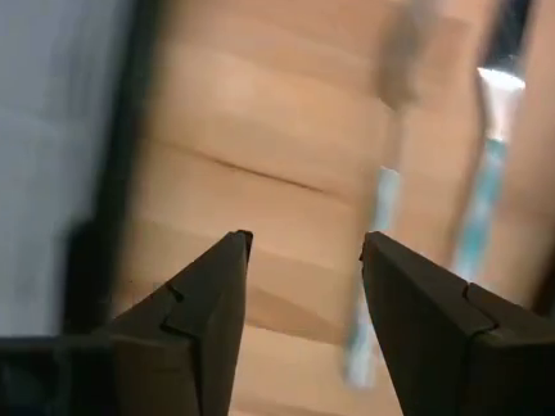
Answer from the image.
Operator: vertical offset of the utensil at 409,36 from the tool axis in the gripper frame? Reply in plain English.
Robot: Target offset 52 millimetres up.
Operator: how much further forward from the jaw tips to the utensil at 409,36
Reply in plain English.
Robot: Roughly 108 millimetres.
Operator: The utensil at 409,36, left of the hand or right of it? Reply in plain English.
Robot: From what I can see, right.
